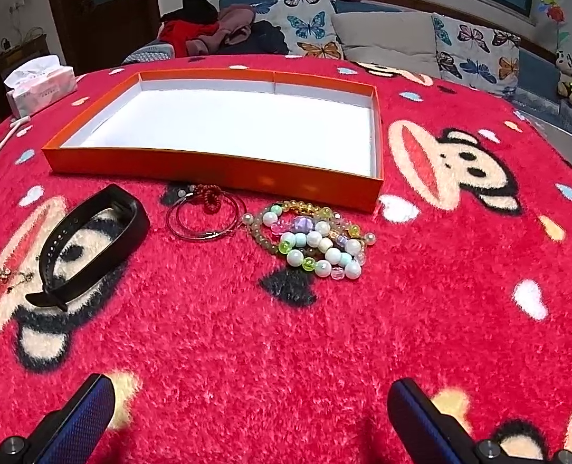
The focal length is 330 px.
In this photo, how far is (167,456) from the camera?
0.107 meters

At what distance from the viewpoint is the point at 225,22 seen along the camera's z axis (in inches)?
53.73

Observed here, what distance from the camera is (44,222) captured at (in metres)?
0.210

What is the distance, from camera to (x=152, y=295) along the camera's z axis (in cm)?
16.6

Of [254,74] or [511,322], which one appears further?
[254,74]

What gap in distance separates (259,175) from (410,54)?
68.85 inches

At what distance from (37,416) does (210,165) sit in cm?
19.4

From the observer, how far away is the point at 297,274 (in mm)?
184

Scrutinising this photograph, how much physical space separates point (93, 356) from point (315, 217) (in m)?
0.159

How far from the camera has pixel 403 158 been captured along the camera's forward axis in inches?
11.03

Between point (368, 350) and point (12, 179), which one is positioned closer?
point (368, 350)

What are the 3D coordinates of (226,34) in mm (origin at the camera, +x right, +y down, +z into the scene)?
(-255, -981, 1356)

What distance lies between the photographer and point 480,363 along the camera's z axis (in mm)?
141

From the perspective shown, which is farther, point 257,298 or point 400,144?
point 400,144

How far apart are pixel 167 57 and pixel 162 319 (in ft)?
4.502

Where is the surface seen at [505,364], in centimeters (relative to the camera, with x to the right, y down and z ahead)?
(12.6, 6.6, 14.0)

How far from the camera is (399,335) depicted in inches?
6.09
